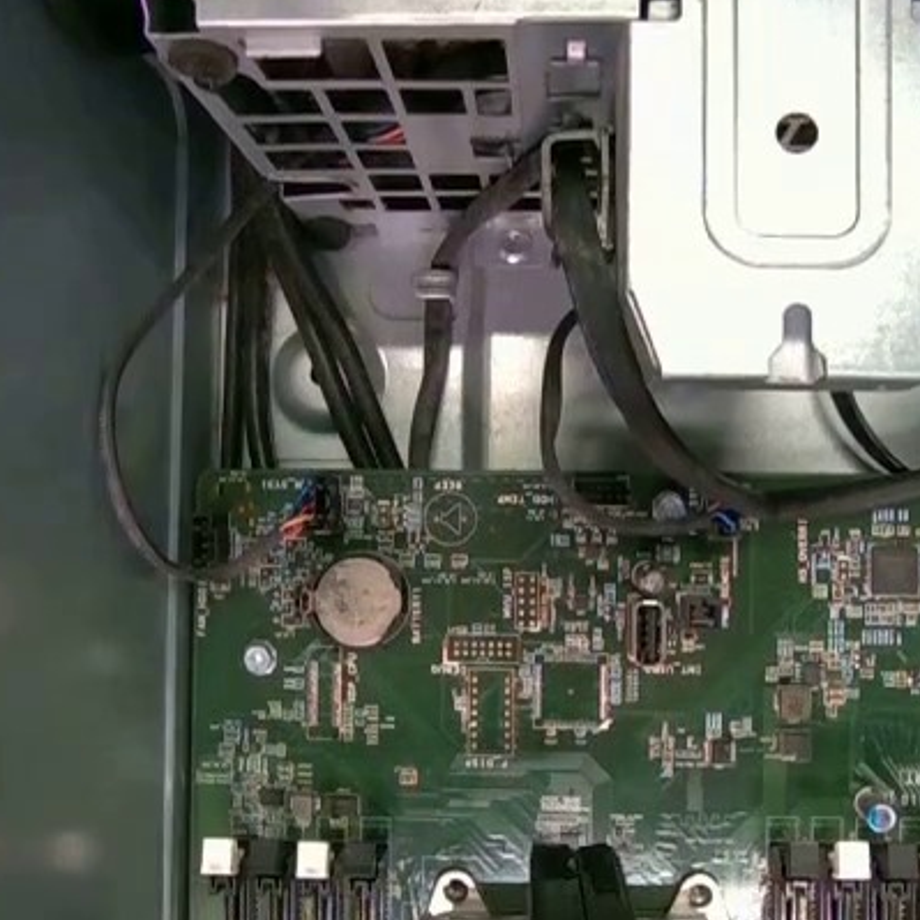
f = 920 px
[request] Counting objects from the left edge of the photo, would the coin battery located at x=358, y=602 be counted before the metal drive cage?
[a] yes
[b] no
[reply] [a]
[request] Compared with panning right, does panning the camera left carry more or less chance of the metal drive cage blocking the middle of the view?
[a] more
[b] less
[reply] [b]
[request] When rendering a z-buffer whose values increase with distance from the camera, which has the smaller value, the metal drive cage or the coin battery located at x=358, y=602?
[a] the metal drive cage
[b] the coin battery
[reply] [a]
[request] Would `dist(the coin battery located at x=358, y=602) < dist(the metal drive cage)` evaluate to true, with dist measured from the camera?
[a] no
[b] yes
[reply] [a]
